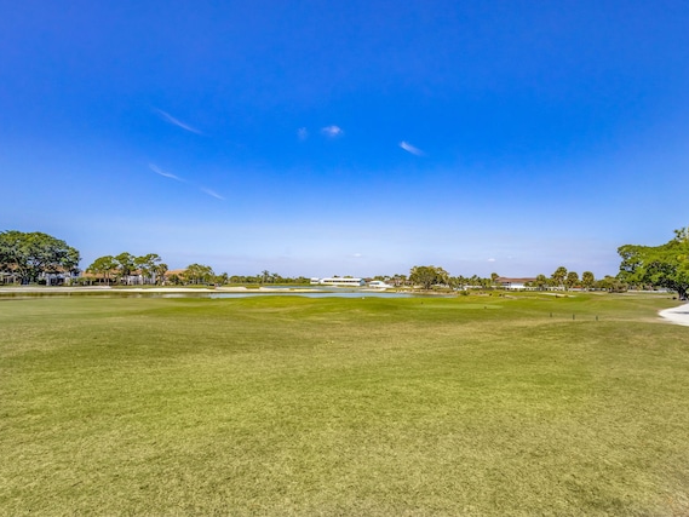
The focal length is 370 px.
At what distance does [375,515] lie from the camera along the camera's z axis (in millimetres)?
3613

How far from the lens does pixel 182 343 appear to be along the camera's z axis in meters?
13.1

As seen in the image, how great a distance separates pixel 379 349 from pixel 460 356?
275 centimetres

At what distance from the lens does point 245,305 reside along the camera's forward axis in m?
33.3

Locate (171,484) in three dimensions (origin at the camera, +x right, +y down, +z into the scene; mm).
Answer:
(-1889, 2475, 4033)

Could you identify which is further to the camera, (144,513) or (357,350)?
(357,350)

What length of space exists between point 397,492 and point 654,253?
7750 centimetres

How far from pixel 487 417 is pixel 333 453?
2.95 m

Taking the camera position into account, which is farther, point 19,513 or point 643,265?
point 643,265

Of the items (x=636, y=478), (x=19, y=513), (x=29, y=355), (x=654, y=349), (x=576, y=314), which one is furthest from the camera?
(x=576, y=314)

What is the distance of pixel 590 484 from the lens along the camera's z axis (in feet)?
13.9

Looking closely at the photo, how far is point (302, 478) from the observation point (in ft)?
13.8

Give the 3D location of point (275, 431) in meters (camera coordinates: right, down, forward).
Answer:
(-1.03, 2.58, 5.51)

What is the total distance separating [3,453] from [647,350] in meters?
17.0

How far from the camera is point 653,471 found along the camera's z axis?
4567 millimetres

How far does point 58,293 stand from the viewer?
2229 inches

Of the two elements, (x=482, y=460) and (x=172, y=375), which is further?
(x=172, y=375)

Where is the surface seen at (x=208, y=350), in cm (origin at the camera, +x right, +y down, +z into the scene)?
(-443, 302, 1208)

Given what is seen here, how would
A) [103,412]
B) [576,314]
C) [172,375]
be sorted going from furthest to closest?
[576,314]
[172,375]
[103,412]

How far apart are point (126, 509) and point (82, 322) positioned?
17524mm

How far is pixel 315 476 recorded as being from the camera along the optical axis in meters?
4.25

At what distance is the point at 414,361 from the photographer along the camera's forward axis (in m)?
10.9

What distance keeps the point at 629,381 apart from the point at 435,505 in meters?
7.74
